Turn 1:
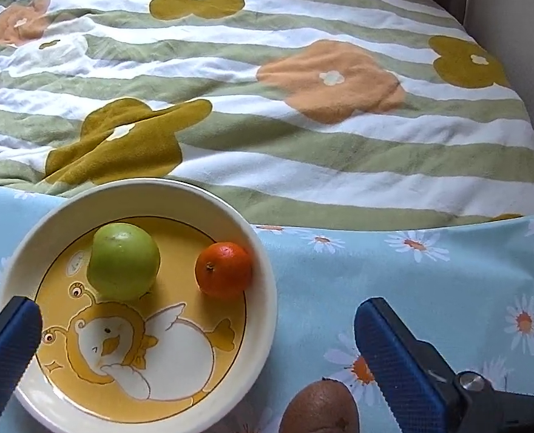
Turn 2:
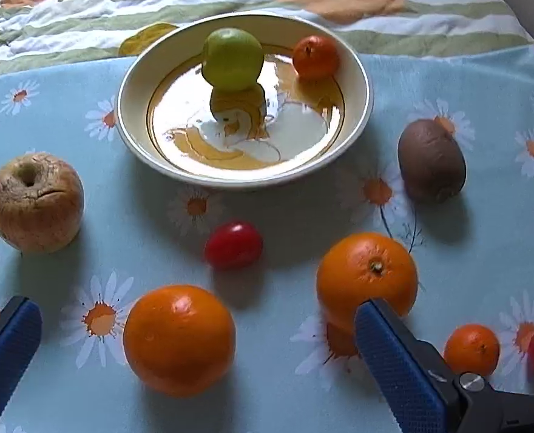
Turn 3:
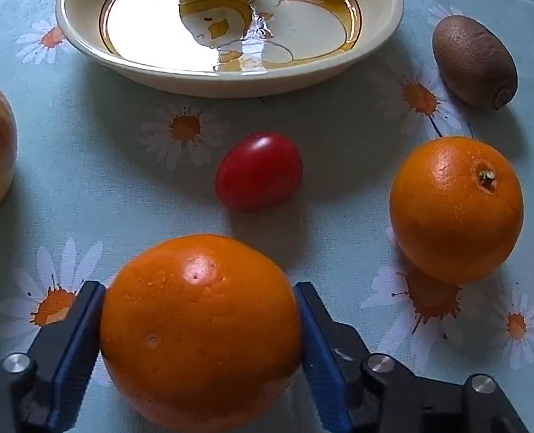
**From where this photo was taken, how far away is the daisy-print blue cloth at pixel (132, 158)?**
~16.1 cm

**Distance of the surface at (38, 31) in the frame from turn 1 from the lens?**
~82.5 cm

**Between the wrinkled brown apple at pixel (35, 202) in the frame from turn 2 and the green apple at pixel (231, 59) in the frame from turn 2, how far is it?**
~17.8 cm

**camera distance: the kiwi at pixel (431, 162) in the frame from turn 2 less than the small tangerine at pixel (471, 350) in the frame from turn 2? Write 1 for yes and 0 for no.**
0

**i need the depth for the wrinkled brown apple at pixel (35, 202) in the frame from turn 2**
~19.6 cm

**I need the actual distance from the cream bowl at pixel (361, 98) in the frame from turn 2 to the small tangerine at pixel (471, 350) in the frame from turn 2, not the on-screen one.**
~18.8 cm

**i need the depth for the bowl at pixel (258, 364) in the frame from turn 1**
~20.7 cm

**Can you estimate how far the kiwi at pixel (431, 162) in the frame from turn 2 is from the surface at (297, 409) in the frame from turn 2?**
~17.4 cm

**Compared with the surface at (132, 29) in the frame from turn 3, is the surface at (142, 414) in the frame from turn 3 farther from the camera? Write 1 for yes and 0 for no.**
0

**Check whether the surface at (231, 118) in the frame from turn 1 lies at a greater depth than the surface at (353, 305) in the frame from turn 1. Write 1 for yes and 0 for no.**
1

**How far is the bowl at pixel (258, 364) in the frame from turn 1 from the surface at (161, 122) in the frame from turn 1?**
~48.4 cm

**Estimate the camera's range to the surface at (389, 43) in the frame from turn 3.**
~20.6 cm

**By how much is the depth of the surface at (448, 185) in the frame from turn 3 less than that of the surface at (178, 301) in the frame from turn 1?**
13.8 cm

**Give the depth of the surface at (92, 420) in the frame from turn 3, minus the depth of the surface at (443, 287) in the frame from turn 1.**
-16.1 cm

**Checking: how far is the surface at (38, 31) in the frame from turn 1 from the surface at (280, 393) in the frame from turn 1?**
~109.7 cm

